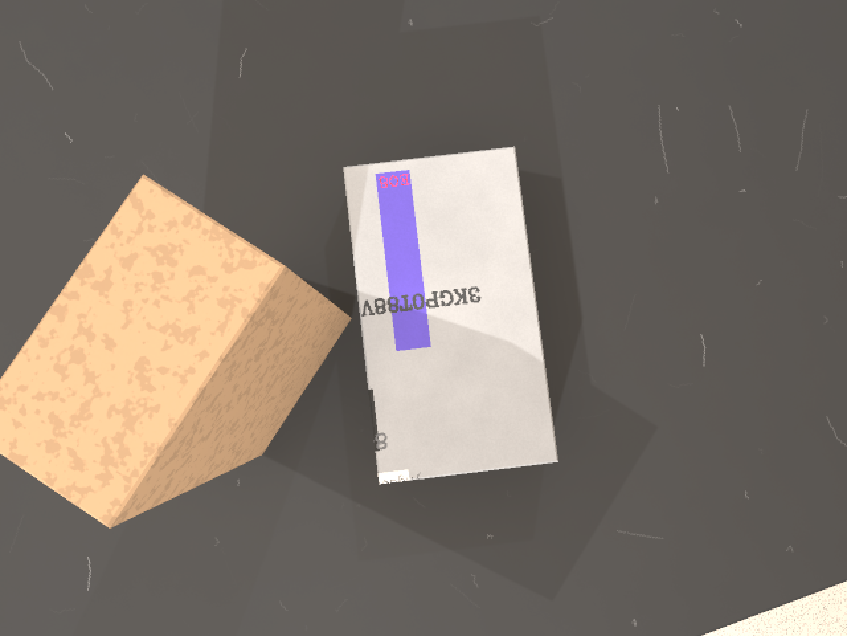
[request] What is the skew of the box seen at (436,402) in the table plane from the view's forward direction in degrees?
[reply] 5
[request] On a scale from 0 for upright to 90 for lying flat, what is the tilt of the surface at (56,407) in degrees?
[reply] 90
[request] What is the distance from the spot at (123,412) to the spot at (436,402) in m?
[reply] 0.142
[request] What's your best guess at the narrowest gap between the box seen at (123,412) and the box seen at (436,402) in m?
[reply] 0.007
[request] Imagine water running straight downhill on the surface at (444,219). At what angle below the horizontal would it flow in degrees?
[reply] 0
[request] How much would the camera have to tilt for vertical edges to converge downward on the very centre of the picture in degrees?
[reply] 5
